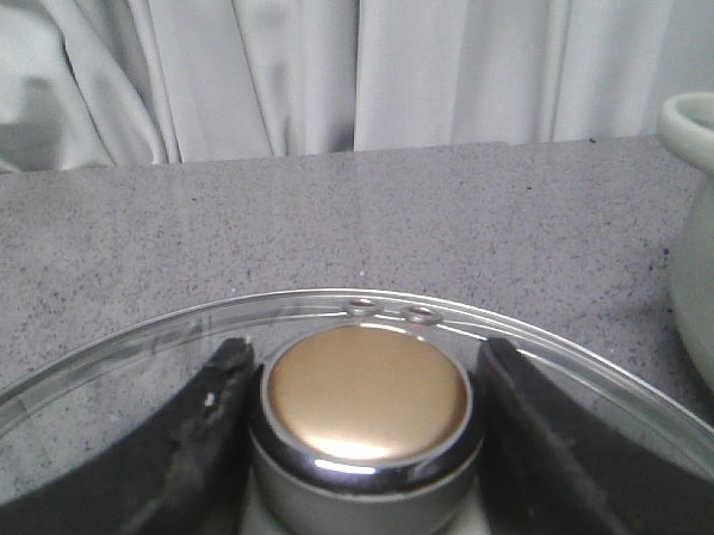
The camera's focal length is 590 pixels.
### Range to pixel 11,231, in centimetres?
41.1

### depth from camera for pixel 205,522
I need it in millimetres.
82

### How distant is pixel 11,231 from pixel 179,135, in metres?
0.152

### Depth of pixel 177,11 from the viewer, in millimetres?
436

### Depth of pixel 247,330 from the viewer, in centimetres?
23.9

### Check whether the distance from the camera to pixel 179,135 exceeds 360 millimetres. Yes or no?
Yes

